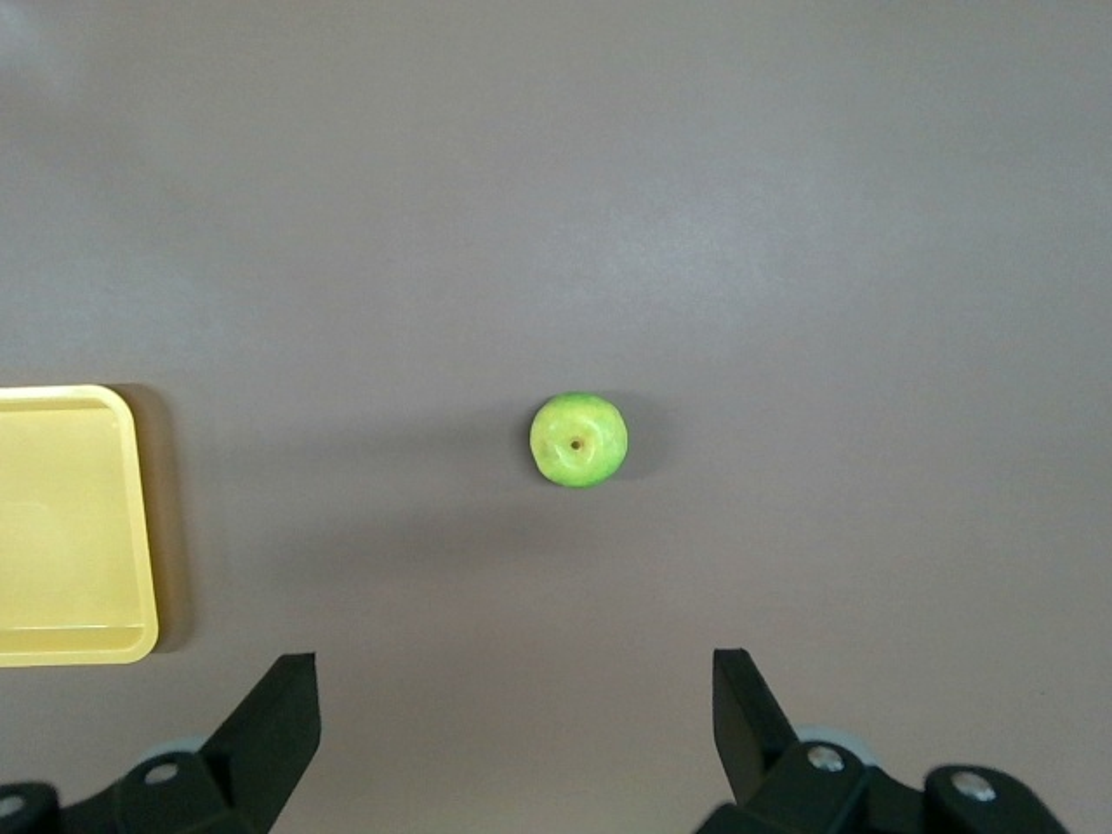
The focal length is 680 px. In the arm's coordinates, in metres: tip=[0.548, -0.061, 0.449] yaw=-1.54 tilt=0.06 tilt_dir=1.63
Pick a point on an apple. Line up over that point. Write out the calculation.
Apple: pixel (577, 435)
Where the gripper would land: (570, 436)
Error right in the picture ~ 0.006 m
Error up in the picture ~ 0.002 m
Picture right, in the arm's axes = (cos(yaw), sin(yaw)) = (cos(-1.54), sin(-1.54)) = (0.031, -1.000)
Picture up, in the arm's axes = (-sin(yaw), cos(yaw)) = (1.000, 0.031)
Move = error right * picture right + error up * picture up = 0.006 * (0.031, -1.000) + 0.002 * (1.000, 0.031) = (0.002, -0.006) m
Target = tip + move = (0.548, -0.061) + (0.002, -0.006) = (0.550, -0.067) m
Length of the move = sqrt(0.002**2 + (-0.006)**2) = 0.006 m
Lined up to begin with (within 0.02 m)? 0.006 < 0.02, so yes
